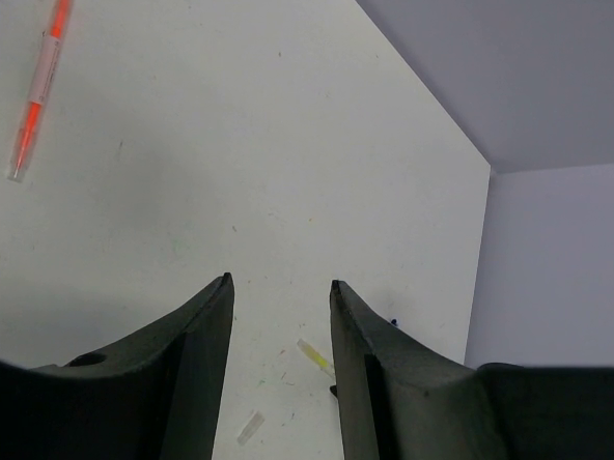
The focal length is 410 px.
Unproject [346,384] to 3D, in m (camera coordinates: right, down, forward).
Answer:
(0.010, 0.039, 0.101)

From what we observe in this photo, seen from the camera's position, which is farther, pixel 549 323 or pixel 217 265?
pixel 549 323

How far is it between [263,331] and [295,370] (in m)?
0.07

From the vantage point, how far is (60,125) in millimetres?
283

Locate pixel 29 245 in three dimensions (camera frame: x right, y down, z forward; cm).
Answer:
(-18.9, 1.0, 26.9)

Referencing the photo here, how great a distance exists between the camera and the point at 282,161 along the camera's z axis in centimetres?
43.9

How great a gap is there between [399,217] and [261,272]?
0.28 meters

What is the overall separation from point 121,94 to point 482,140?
2.297ft

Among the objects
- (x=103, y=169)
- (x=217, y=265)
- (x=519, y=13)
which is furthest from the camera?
(x=519, y=13)

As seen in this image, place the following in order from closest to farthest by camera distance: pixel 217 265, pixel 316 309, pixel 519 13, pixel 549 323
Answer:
1. pixel 217 265
2. pixel 316 309
3. pixel 519 13
4. pixel 549 323

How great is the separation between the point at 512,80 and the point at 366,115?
26.0 centimetres

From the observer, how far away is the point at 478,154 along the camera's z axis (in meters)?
0.83

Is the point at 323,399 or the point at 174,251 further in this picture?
the point at 323,399

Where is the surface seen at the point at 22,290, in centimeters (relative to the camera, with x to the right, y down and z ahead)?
(-19.2, 4.1, 26.6)

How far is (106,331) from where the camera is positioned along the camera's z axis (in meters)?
0.31

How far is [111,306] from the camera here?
1.013 feet

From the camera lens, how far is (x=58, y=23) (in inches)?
11.03

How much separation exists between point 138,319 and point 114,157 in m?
0.13

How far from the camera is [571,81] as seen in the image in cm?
60.5

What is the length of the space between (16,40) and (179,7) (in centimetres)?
13.6

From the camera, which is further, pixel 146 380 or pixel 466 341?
pixel 466 341

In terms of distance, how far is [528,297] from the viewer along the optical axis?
31.94 inches

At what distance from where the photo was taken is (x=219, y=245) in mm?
381
